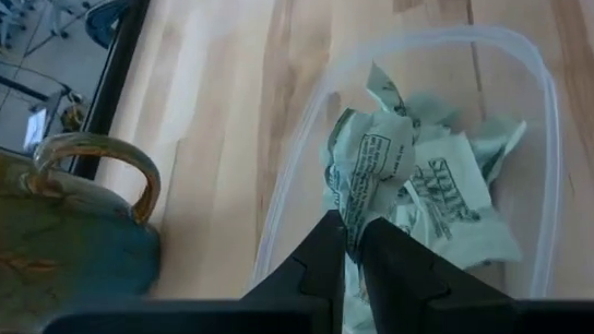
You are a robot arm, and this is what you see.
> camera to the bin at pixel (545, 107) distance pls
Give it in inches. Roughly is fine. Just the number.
6
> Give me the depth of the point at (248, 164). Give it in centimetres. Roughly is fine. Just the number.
24
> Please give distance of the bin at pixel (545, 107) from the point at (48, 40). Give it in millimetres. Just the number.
4874
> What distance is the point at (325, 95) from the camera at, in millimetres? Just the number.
221
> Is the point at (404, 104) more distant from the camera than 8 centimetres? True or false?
True.
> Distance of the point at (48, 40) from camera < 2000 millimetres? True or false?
False.
